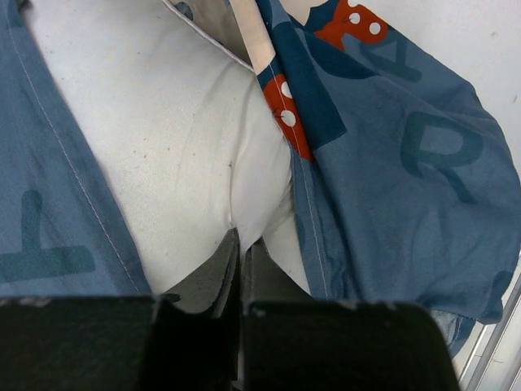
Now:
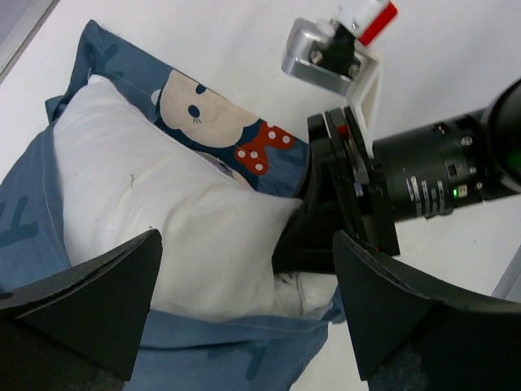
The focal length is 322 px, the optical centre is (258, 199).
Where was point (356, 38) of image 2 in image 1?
moved
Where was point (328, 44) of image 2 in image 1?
moved
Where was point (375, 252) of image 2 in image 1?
on the gripper
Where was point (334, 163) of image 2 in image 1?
moved
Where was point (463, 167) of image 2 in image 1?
moved
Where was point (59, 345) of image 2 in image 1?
on the gripper
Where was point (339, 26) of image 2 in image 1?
moved
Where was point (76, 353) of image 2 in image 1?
on the gripper
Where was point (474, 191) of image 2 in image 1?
moved
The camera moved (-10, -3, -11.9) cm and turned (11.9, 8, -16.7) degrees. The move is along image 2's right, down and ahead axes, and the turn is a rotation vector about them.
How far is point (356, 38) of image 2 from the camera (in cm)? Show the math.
Same point in image 1: it moved, so can't triangulate
Depth by eye ≈ 15.8 cm
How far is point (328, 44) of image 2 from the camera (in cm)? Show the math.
Same point in image 1: it moved, so can't triangulate
Depth by eye ≈ 15.7 cm
